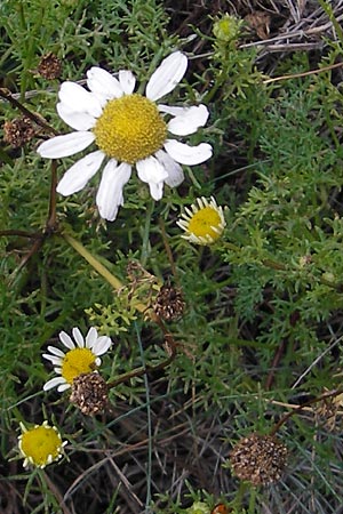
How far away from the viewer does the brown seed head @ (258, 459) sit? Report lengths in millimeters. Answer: That's 229 mm.
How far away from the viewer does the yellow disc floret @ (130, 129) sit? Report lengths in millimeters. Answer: That's 222 mm.
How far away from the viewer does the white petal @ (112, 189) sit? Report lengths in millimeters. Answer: That's 226 mm.
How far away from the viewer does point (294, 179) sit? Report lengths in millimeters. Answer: That's 253 mm.
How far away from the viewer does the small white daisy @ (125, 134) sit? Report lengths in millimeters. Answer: That's 222 mm.
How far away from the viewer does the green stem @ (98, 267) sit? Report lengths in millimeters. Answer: That's 244 mm.
